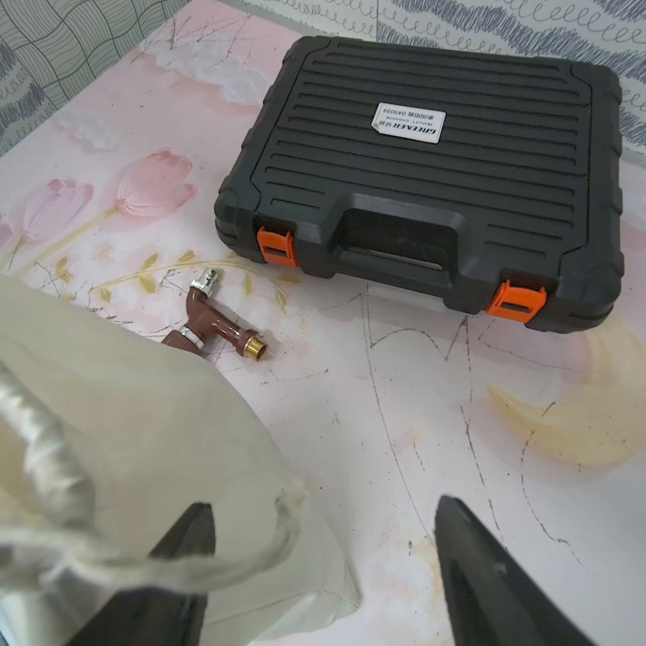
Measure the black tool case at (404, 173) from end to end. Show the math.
Real size ≈ 35.4 cm
Edges: (241, 149), (621, 205)
Size in the image = sqrt((621 - 241)^2 + (205 - 149)^2) = 384 px
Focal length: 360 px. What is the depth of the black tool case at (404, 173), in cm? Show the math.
Distance from the camera = focal length * real size / size in the image = 360 * 35.4 / 384 = 33.2 cm
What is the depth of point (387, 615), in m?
0.28
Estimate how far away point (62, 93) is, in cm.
60.5
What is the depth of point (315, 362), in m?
0.36
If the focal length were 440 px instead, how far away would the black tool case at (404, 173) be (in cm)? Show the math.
Distance from the camera = focal length * real size / size in the image = 440 * 35.4 / 384 = 40.6 cm
